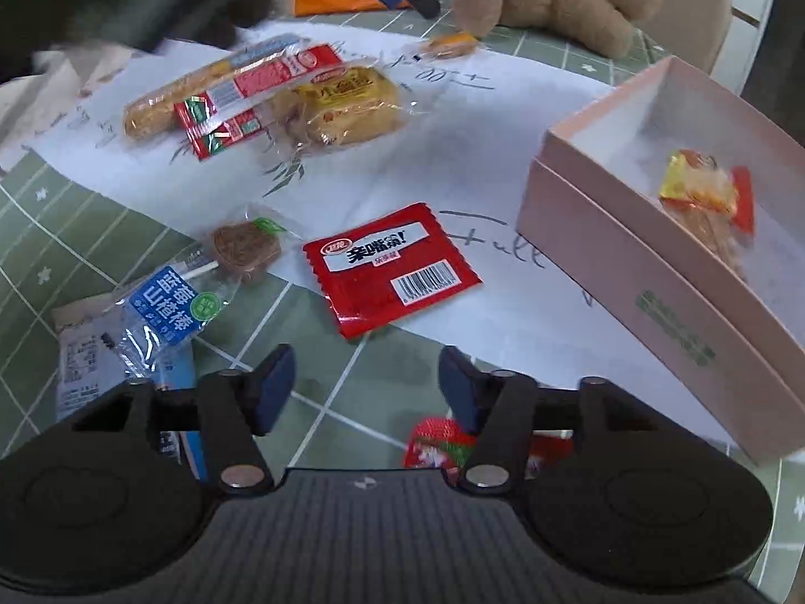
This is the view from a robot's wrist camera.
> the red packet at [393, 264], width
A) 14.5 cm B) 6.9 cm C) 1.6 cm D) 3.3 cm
B) 6.9 cm
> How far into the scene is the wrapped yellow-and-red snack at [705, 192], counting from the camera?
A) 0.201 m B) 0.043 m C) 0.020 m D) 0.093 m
A) 0.201 m
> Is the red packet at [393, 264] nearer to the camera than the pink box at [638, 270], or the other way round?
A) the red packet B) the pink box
B) the pink box
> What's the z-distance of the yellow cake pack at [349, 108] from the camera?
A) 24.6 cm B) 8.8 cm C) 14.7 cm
A) 24.6 cm
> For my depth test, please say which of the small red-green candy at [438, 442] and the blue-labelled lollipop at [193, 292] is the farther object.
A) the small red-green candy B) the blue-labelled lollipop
B) the blue-labelled lollipop
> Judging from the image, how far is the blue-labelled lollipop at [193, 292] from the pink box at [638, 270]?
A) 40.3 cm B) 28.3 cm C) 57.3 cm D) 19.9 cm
D) 19.9 cm
